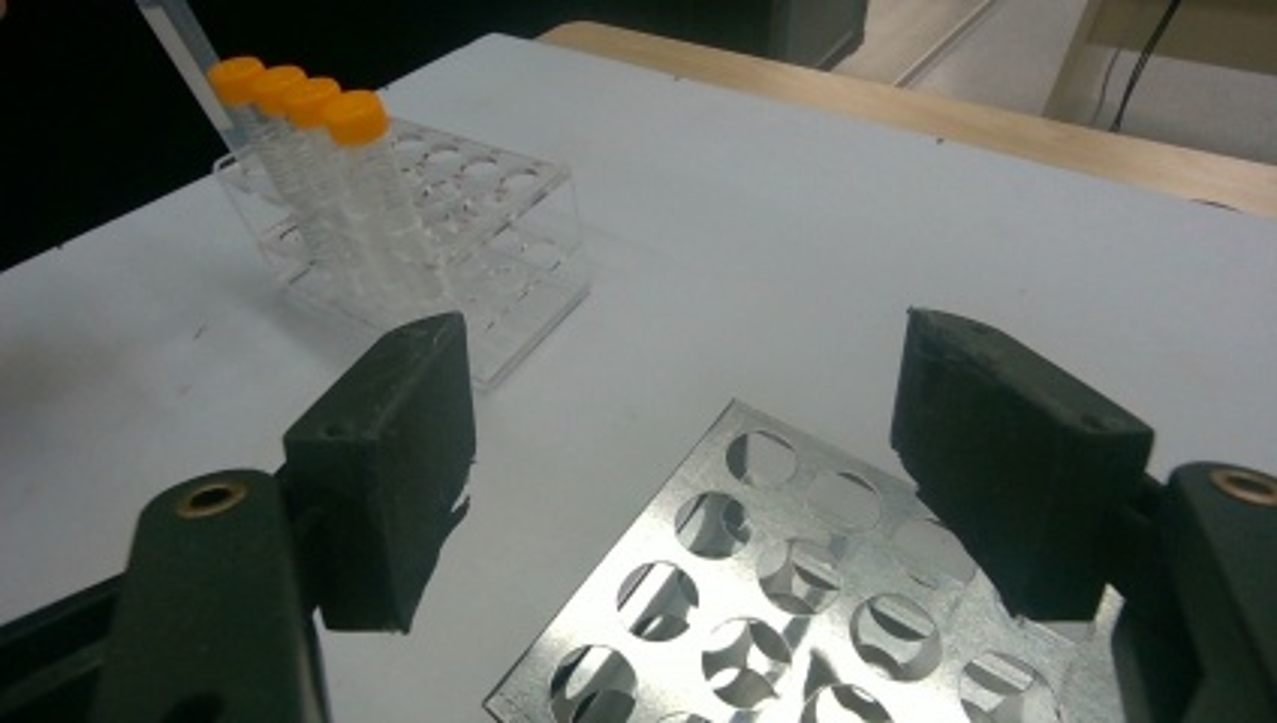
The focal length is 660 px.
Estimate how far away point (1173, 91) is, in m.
1.711
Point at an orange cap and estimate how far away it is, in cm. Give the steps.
Pixel: (356, 118)
Endpoints: (328, 132), (380, 106)
Size in pixels = sqrt((380 - 328)^2 + (132 - 106)^2) = 58 px
Actual size: about 2.0 cm
Depth = focal length * actual size / size in pixels = 660 * 2.0 / 58 = 22.8 cm
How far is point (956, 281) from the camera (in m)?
0.323
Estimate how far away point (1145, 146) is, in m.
0.431
